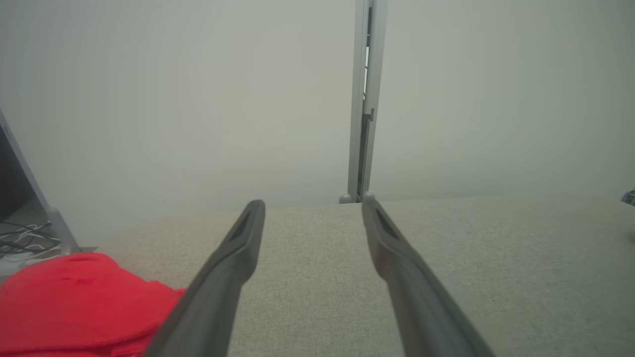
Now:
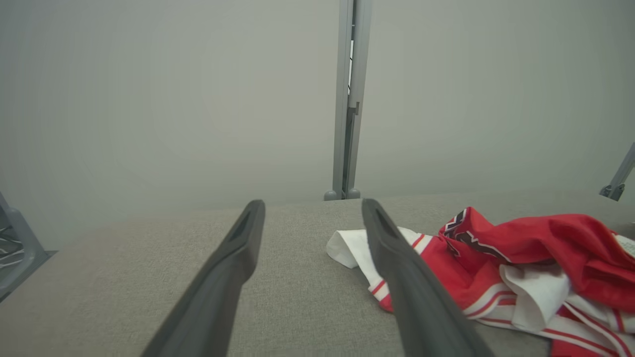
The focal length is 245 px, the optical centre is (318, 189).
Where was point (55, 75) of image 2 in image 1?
[94, 86]
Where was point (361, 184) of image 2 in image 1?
[376, 188]
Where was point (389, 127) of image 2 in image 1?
[404, 132]
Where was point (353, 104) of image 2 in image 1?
[368, 110]
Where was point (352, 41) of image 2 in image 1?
[367, 48]
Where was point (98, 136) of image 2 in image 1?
[132, 141]
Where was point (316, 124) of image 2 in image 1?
[332, 130]
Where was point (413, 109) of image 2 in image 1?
[427, 114]
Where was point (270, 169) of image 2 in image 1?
[288, 173]
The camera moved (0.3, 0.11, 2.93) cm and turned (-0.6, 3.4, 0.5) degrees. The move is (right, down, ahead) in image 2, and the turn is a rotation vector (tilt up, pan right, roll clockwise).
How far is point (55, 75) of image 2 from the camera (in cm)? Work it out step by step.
Same point in image 1: (94, 86)
Lens distortion: too large to triangulate
Depth: about 53.0 cm
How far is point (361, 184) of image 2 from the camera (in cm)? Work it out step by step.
Same point in image 1: (376, 188)
Lens distortion: small
Without the rotation = (376, 188) rotated by (0.6, -3.4, -0.5) degrees = (361, 185)
Shift in y = 185 - 184 = 1 px, too small to triangulate
Depth: about 78.2 cm
